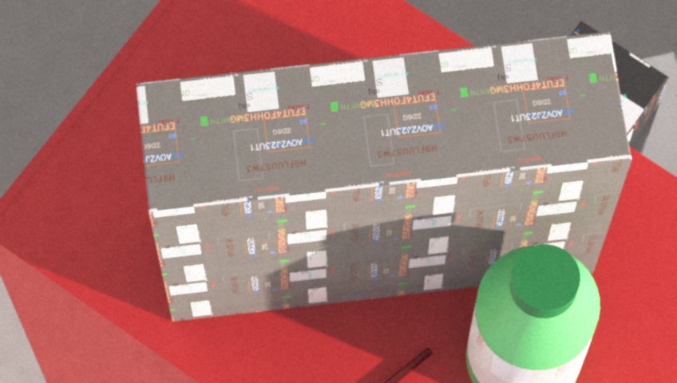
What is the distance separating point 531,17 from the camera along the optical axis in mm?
2450

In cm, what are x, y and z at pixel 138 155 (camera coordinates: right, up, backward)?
(-10.0, 1.8, -119.8)

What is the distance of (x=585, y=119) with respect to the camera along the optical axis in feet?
3.384

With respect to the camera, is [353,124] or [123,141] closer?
[353,124]

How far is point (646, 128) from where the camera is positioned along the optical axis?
1.596 metres

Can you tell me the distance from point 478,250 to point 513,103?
0.356 feet

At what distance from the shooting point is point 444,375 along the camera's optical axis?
116.0cm

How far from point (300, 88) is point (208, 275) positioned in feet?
0.387

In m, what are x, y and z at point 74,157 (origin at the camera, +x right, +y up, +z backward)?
(-0.132, 0.017, -1.197)

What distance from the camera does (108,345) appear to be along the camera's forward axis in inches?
48.23

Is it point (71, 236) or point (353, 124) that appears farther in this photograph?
point (71, 236)

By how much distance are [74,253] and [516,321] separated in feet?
0.801

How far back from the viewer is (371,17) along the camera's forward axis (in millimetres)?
1223

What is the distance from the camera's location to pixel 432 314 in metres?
1.171

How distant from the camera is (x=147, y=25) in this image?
1.221 metres

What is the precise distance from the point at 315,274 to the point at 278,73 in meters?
0.127

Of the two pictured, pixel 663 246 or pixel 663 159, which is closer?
pixel 663 246
